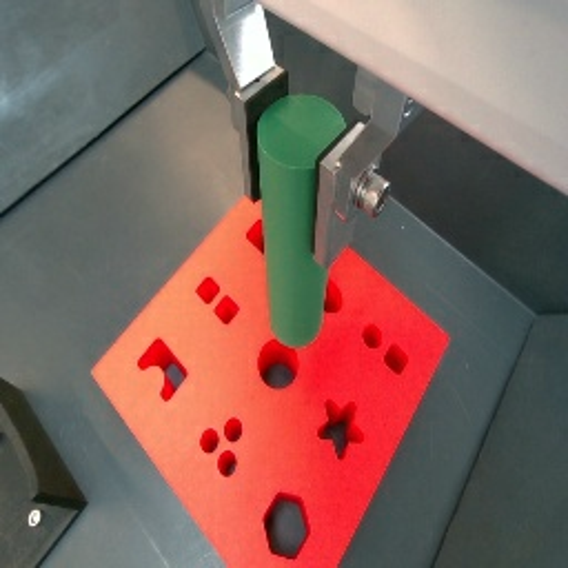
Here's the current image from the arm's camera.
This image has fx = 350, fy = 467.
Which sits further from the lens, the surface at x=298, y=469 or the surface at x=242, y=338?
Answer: The surface at x=242, y=338.
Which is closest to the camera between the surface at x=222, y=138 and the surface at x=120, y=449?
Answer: The surface at x=120, y=449.
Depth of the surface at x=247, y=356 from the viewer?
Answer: 12.1 inches.
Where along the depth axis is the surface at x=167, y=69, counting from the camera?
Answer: 20.6 inches.
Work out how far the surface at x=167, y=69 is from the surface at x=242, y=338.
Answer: 14.8 inches.
